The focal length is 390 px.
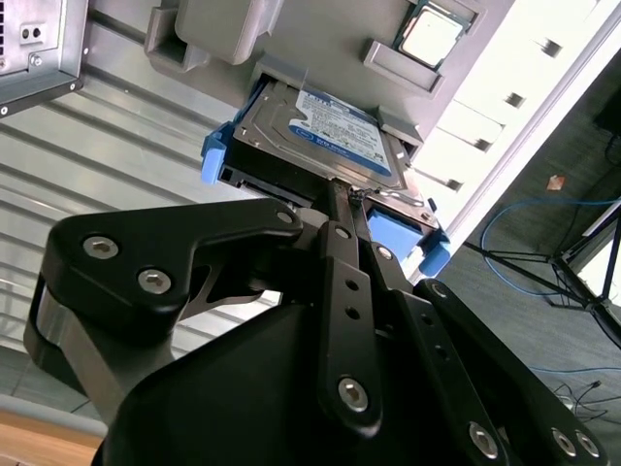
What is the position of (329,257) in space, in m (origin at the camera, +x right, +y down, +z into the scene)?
(0.005, 0.007, 0.099)

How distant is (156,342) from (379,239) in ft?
0.392

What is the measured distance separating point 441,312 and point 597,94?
1252mm

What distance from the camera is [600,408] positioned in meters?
1.719

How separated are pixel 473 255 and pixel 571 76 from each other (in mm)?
1141

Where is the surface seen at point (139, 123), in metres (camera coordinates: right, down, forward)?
(-0.140, -0.088, 0.314)

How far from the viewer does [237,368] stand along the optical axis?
67 millimetres

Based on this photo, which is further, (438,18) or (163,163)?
(163,163)

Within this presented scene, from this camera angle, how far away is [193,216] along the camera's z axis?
9.4 centimetres

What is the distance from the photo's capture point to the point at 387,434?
67 millimetres

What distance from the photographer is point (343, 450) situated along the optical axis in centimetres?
6.1

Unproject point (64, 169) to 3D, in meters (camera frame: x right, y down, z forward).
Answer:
(-0.218, -0.055, 0.338)

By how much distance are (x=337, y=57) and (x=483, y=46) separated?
0.336 ft

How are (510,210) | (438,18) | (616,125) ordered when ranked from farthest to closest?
(510,210), (616,125), (438,18)

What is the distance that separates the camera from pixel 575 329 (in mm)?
1482

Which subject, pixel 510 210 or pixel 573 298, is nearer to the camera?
pixel 573 298

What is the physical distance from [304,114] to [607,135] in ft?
4.092

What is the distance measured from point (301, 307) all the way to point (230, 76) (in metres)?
0.245

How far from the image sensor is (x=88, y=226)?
77 millimetres

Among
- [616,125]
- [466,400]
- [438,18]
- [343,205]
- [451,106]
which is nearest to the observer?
[466,400]

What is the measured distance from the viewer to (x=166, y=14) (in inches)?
9.41

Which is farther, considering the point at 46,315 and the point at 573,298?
the point at 573,298

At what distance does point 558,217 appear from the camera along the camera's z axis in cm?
124.1
